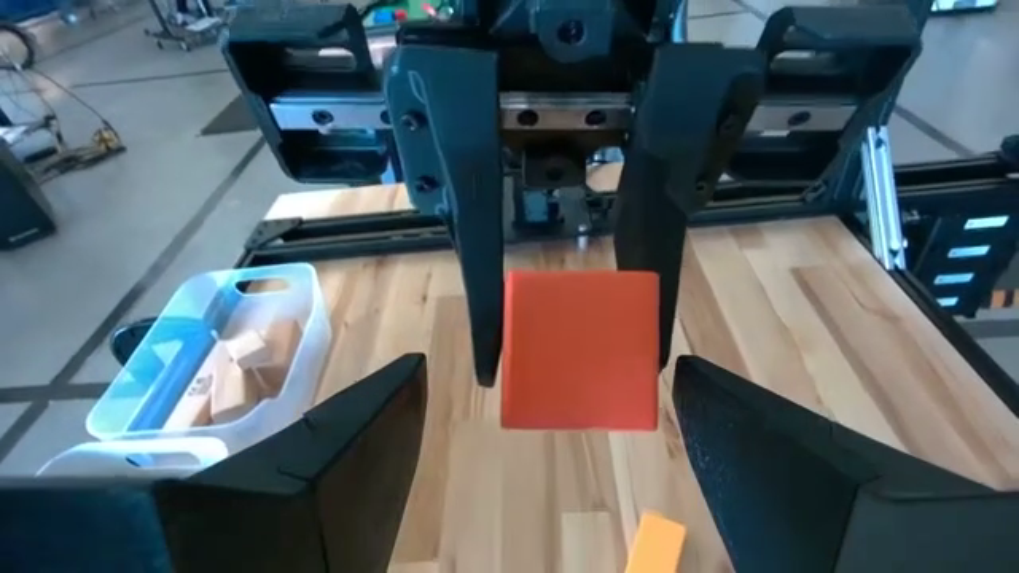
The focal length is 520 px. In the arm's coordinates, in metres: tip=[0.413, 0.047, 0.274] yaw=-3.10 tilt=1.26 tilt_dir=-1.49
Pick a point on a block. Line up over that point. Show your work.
Block: pixel (581, 350)
Spot straight below the gripper: (560, 381)
Offset right in the picture ≈ 0.005 m
Offset up in the picture ≈ 0.003 m
Picture right, in the arm's axes = (cos(yaw), sin(yaw)) = (cos(-3.10), sin(-3.10)) = (-0.999, -0.042)
Picture up, in the arm's axes = (-sin(yaw), cos(yaw)) = (0.042, -0.999)
Move = offset right × picture right + offset up × picture up = 0.005 × (-0.999, -0.042) + 0.003 × (0.042, -0.999) = (-0.005, -0.003) m
Goal = tip + move = (0.413, 0.047) + (-0.005, -0.003) = (0.408, 0.044) m
Length of the move = √((-0.005)² + (-0.003)²) = 0.006 m
Already lined up (within 0.02 m)? 0.006 < 0.02, so yes
